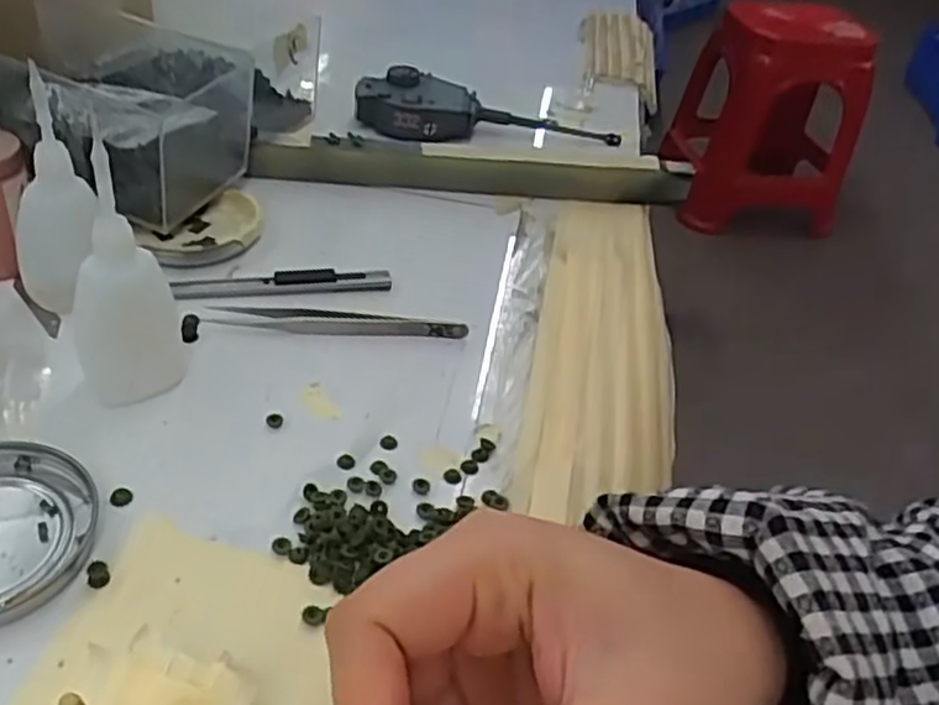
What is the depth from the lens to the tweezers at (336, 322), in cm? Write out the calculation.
Opposite edges: (207, 309), (467, 329)
Physical size parallel to the image plane ≈ 12.8 cm
Size in the image = √((467 - 207)² + (329 - 309)²) = 261 px
Focal length ≈ 820 px
Distance from the camera = focal length × physical size / size in the image = 820 × 12.8 / 261 = 40.2 cm
